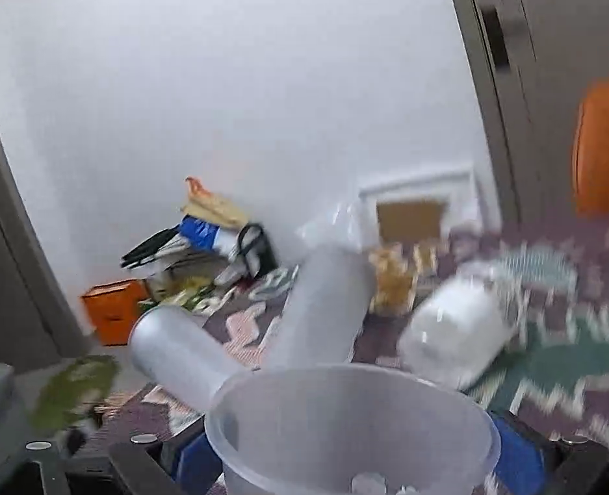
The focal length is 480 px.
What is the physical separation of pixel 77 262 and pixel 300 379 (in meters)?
2.821

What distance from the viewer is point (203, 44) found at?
1898 mm

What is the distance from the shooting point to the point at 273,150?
1.989 meters

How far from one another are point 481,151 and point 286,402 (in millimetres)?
1731

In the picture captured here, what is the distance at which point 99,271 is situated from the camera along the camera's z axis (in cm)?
259.9

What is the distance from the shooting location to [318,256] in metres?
0.481

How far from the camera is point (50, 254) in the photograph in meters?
2.689

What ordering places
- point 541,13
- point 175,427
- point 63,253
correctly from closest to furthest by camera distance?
point 175,427, point 541,13, point 63,253

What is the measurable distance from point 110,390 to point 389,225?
153.0 cm

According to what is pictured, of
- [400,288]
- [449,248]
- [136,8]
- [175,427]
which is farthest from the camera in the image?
[136,8]

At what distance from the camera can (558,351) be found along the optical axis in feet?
1.110

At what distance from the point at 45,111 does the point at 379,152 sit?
70.68 inches

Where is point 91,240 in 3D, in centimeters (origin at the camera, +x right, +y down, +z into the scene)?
(-118.4, -6.5, 252.5)

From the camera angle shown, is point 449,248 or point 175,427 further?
point 449,248

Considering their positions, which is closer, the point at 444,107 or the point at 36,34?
the point at 444,107

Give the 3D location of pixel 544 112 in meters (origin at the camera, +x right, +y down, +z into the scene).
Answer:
(0.837, -0.504, 1.536)

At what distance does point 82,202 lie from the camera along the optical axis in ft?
8.029

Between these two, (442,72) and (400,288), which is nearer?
(400,288)

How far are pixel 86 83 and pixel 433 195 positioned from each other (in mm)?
1732

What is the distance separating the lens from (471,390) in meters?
0.335

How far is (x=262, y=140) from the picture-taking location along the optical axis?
1.987 meters

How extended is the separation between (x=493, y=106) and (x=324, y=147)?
2.208ft

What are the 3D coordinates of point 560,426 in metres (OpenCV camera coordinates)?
(0.165, 0.114, 0.268)
